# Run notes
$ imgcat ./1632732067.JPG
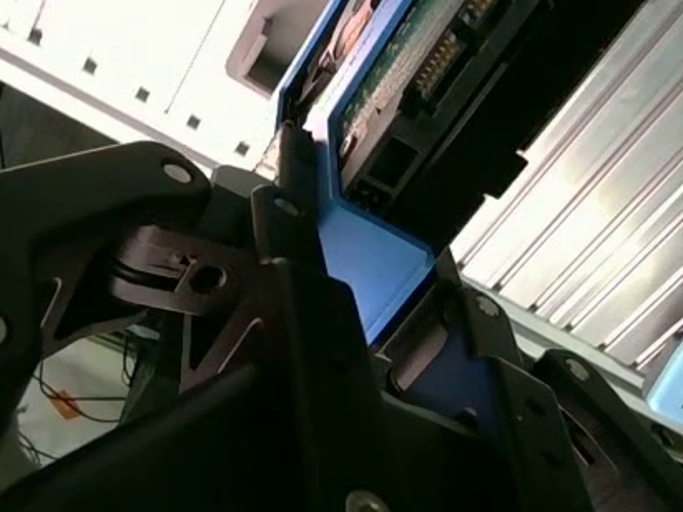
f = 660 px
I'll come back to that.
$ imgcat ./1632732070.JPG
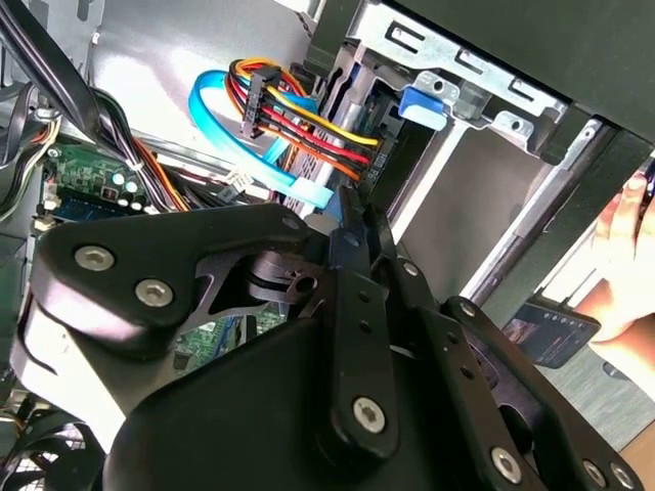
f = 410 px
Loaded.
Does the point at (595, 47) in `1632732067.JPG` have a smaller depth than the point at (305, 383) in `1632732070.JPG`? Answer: no
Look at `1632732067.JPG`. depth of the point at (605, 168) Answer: 499 millimeters
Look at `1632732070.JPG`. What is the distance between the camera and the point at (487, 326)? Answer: 112 millimeters
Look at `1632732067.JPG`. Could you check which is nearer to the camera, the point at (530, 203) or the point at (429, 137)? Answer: the point at (429, 137)
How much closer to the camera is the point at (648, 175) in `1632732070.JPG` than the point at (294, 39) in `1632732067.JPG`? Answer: 90 millimeters
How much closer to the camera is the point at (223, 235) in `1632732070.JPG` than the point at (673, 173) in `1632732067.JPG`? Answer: 408 millimeters
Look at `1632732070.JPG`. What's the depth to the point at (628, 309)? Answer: 426 millimeters
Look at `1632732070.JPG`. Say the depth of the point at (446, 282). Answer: 232 millimeters
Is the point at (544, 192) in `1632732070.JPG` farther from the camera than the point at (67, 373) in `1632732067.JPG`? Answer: no
